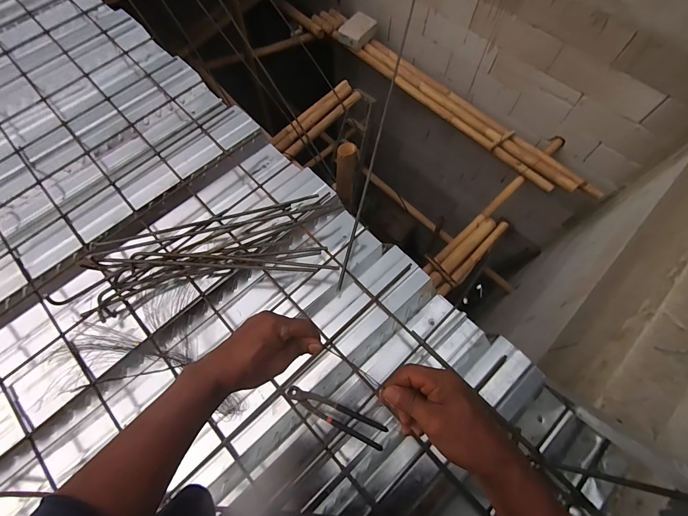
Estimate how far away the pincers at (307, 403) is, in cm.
72.0
